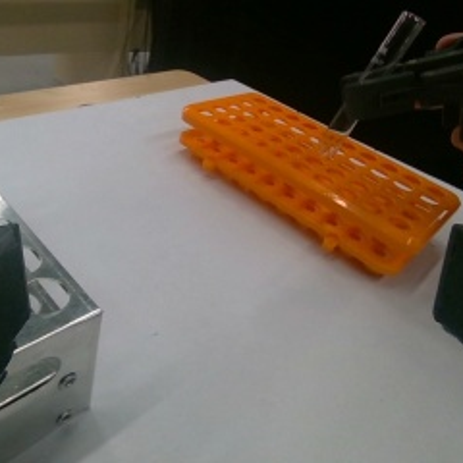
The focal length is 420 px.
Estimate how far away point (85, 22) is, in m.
1.686
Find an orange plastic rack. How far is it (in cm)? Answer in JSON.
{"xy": [375, 209], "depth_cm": 32.5}
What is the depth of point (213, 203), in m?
0.373
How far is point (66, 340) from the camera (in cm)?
16.0
